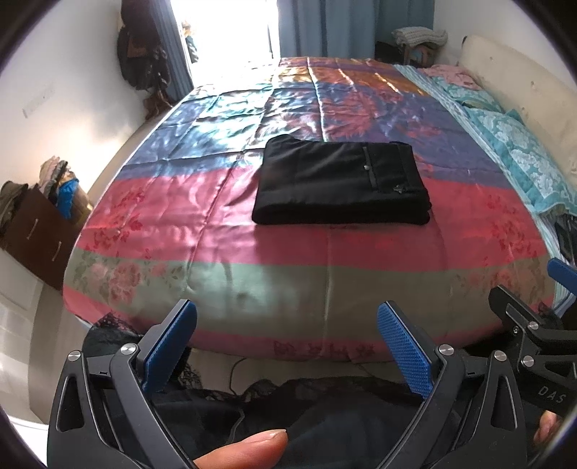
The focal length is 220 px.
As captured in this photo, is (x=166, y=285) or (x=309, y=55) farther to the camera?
(x=309, y=55)

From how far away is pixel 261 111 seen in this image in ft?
2.202

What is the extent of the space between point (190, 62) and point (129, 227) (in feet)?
9.350

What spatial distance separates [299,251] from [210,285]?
149 millimetres

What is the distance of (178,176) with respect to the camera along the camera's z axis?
1.649 feet

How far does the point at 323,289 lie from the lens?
31.0cm

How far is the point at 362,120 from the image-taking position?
0.612 m

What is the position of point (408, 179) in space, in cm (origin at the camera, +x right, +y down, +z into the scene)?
(22.7, -11.1, 36.2)

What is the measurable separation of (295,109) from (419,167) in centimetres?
44.3

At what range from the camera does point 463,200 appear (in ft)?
1.332

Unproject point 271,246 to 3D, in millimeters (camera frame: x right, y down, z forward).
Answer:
(-25, 11, 357)

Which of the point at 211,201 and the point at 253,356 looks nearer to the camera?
the point at 253,356

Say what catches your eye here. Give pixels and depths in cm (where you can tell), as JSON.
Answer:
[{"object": "brown cabinet", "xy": [32, 231]}, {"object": "bed", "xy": [252, 281], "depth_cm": 32.4}]

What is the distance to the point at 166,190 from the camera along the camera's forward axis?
1.556 feet

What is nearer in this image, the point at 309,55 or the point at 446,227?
the point at 446,227

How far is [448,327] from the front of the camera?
26.3 centimetres

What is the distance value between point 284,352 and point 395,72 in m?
1.646

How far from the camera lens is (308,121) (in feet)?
1.995
